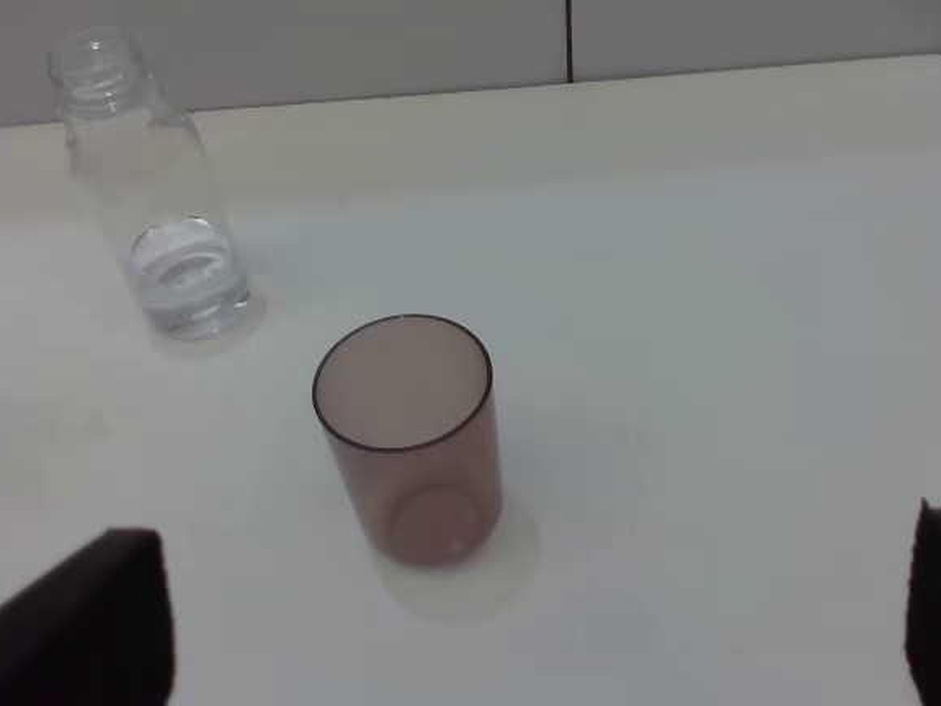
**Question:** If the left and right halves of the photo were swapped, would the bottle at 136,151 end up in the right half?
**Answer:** yes

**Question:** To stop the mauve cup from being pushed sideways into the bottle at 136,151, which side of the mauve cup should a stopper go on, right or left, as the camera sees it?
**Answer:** left

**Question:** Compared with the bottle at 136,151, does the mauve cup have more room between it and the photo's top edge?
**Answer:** yes

